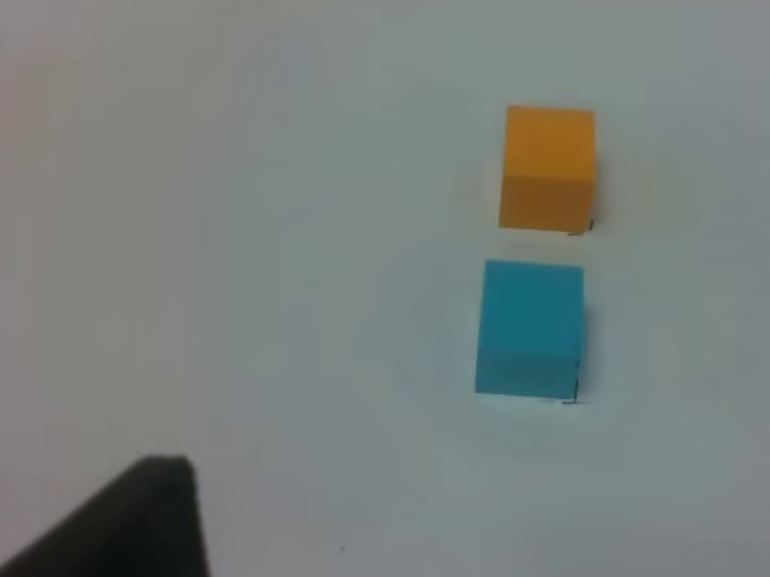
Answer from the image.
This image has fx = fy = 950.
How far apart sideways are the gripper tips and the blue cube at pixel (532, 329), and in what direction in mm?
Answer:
23 mm to the right
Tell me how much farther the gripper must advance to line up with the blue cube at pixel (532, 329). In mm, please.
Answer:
226 mm
